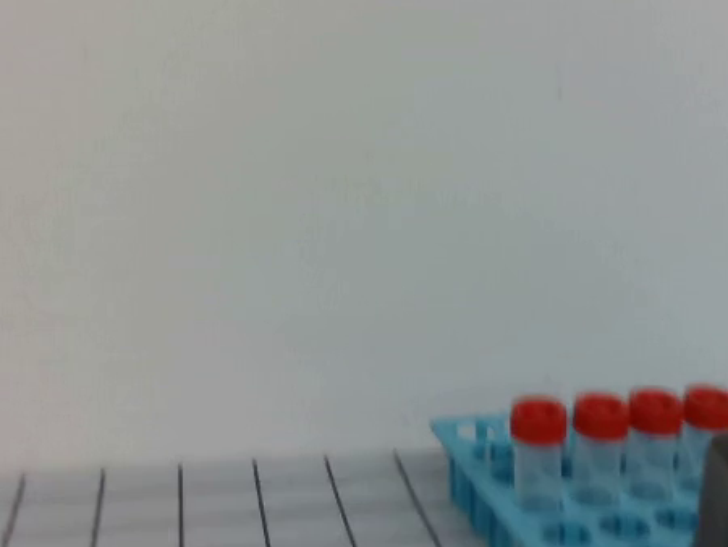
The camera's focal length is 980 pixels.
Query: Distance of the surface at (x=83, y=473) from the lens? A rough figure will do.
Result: 0.62 m
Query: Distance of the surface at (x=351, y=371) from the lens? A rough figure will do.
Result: 0.65 m
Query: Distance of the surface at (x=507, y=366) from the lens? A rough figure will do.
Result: 0.67 m
